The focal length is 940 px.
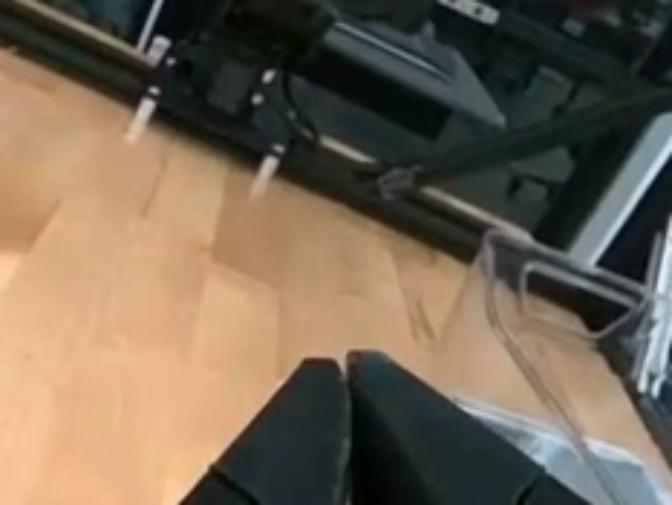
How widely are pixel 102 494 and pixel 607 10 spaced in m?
4.02

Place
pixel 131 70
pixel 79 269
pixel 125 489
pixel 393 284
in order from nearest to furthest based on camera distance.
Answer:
pixel 125 489, pixel 79 269, pixel 393 284, pixel 131 70

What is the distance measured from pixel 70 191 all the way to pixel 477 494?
0.52m

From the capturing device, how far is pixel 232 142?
75.8cm

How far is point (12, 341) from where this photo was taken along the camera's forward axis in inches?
15.74

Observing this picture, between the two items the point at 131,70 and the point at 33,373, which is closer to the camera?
the point at 33,373

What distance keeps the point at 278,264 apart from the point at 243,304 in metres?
0.08

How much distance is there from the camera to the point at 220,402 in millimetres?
443

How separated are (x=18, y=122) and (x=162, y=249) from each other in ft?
0.49

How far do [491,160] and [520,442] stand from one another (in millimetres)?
289

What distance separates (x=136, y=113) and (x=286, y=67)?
0.419ft

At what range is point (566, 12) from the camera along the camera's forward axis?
4.04 metres

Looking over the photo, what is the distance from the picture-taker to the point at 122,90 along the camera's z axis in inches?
29.39

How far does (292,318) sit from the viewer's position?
0.56m

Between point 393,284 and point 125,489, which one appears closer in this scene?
point 125,489

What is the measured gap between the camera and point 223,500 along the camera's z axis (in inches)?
2.72

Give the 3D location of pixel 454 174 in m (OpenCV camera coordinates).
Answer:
(0.095, -0.065, 0.792)

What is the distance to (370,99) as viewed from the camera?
112.0 centimetres

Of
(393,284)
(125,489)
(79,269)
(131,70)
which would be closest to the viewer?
(125,489)

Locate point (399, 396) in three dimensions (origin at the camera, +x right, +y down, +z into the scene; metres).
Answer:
(0.006, 0.014, 0.092)

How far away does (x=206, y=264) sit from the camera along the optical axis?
564 millimetres

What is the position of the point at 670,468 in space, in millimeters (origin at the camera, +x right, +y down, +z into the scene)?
(220, 144, 654)
